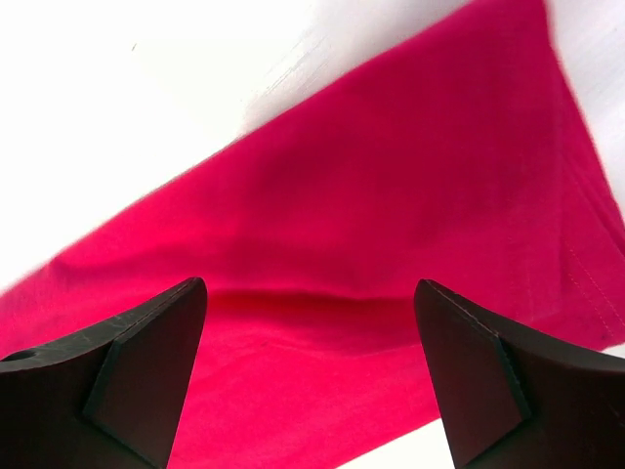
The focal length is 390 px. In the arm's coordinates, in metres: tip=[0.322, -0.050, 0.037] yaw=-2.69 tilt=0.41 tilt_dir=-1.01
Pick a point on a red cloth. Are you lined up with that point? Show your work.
Red cloth: pixel (443, 165)
Where the gripper would land: (307, 241)
Gap right in the picture ~ 0.058 m
Gap up in the picture ~ 0.037 m
Picture right, in the arm's axes = (cos(yaw), sin(yaw)) = (cos(-2.69), sin(-2.69)) = (-0.900, -0.436)
Picture up, in the arm's axes = (-sin(yaw), cos(yaw)) = (0.436, -0.900)
Move = gap right * picture right + gap up * picture up = 0.058 * (-0.900, -0.436) + 0.037 * (0.436, -0.900) = (-0.036, -0.059) m
Target = tip + move = (0.322, -0.050) + (-0.036, -0.059) = (0.286, -0.109) m
Distance to move = sqrt((-0.036)**2 + (-0.059)**2) = 0.069 m
Lined up (within 0.02 m)? 0.069 >= 0.02, so no
